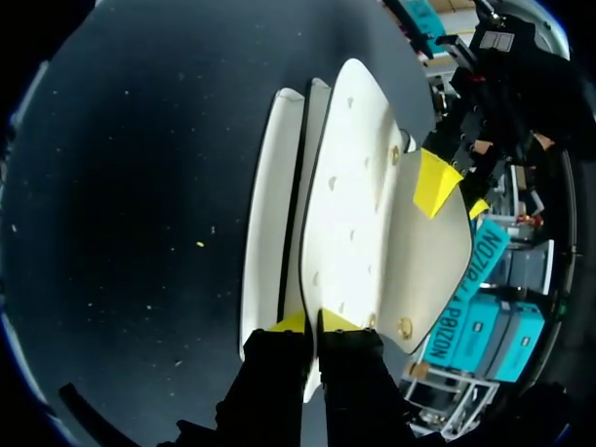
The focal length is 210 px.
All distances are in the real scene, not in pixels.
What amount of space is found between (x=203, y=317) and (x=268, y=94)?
147 mm

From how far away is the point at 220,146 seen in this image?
4.16 inches

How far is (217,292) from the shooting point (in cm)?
10.8

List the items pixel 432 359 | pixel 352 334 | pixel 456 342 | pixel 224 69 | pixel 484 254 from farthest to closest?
1. pixel 432 359
2. pixel 456 342
3. pixel 484 254
4. pixel 224 69
5. pixel 352 334

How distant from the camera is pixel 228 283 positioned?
0.113 m

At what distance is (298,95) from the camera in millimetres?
135

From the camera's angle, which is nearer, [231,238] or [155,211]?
[155,211]

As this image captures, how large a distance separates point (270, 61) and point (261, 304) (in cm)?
17.2

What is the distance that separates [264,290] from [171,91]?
134 millimetres

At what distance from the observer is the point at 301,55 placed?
5.36 inches

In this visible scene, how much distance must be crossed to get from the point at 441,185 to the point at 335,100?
3.37 inches

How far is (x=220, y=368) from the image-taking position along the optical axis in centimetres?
10.5

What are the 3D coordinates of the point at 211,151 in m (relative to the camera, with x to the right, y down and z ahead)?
(-0.048, -0.039, 0.102)

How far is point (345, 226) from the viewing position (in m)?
0.125

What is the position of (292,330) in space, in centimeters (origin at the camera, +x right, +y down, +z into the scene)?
(-0.3, 4.9, 8.6)

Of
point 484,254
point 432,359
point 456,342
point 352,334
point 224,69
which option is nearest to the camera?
point 352,334

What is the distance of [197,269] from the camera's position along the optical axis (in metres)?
0.100

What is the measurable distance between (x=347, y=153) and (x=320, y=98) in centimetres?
6.1

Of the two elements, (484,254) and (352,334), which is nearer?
(352,334)

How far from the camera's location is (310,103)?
0.461 ft

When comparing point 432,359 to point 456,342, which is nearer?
point 456,342

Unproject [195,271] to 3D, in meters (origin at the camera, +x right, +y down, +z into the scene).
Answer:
(-0.055, 0.025, 0.100)

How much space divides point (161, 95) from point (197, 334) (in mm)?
135
